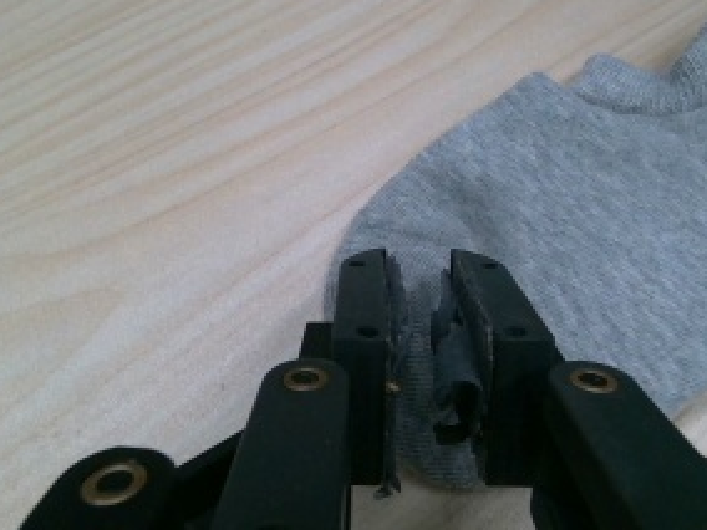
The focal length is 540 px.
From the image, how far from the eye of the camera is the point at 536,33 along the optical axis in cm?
16.0

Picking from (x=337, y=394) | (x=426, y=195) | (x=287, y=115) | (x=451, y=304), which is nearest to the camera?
(x=337, y=394)

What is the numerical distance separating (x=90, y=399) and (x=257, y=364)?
33mm

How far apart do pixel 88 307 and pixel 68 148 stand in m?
0.048

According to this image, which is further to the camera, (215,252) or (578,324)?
(215,252)

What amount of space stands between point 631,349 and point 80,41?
0.166 meters

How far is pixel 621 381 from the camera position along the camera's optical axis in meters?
0.066

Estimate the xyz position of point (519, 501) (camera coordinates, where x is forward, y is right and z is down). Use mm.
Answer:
(96, 30, 43)

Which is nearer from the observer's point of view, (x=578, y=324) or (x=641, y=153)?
(x=578, y=324)

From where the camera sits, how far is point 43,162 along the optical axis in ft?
0.455

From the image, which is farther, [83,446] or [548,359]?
[83,446]

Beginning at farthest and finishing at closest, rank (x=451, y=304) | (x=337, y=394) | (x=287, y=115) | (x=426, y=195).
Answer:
(x=287, y=115) > (x=426, y=195) > (x=451, y=304) > (x=337, y=394)

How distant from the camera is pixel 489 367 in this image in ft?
0.241

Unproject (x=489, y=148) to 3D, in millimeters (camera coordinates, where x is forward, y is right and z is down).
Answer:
(120, 31, -26)

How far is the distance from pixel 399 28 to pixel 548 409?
130 mm

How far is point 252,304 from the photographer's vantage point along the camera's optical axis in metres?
0.118

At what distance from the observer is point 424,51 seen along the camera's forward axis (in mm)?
156

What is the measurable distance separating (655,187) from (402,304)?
0.065 m

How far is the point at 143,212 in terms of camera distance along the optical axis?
0.131 m

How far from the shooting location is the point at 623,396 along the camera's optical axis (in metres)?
0.063

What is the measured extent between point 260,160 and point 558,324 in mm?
82

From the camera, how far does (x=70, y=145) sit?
0.465ft

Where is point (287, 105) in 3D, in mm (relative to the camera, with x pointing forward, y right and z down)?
(147, -18, -43)
